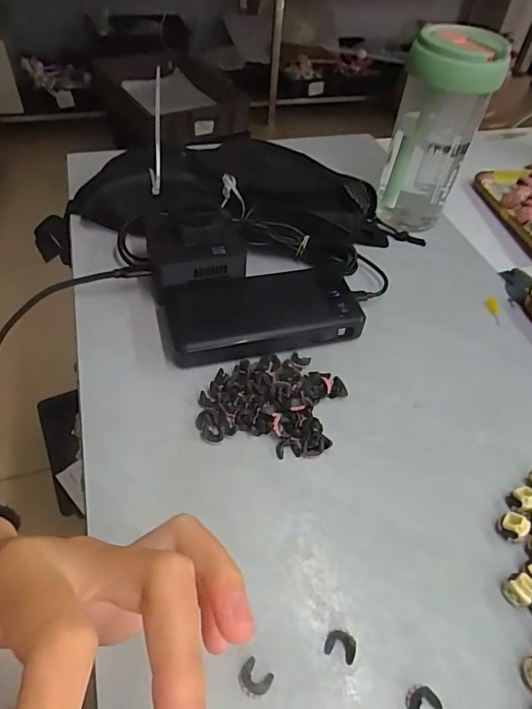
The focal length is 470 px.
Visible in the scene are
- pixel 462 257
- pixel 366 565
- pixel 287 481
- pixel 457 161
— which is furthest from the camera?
pixel 462 257

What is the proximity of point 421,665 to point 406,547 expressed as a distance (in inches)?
2.40

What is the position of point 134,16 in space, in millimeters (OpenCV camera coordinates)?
(-600, -1548, 2131)

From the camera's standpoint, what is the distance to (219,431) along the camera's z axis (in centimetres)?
31.8

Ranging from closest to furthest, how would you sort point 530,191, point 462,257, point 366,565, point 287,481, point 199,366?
point 366,565 → point 287,481 → point 199,366 → point 462,257 → point 530,191

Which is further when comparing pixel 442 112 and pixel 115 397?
pixel 442 112

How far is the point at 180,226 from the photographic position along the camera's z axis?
0.383 metres

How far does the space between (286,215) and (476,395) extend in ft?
0.766

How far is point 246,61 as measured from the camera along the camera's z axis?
90.06 inches

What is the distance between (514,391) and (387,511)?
0.157 m

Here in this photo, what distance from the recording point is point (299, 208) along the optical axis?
1.464ft

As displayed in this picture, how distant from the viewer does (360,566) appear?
0.277 meters

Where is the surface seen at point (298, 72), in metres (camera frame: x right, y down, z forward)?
(0.160, -1.401, 2.315)

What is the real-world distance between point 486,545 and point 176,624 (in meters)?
0.236

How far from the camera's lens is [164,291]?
39.1 centimetres

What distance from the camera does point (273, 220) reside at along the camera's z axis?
439 mm

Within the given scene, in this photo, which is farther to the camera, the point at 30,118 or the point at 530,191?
the point at 30,118

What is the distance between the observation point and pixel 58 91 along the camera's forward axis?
2.031m

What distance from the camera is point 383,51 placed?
2.381 meters

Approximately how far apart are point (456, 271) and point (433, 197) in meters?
0.078

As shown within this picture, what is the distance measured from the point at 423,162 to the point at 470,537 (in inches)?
13.92

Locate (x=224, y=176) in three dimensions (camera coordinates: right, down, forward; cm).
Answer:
(-4.0, -17.1, 44.9)

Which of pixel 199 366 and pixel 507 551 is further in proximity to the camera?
pixel 199 366
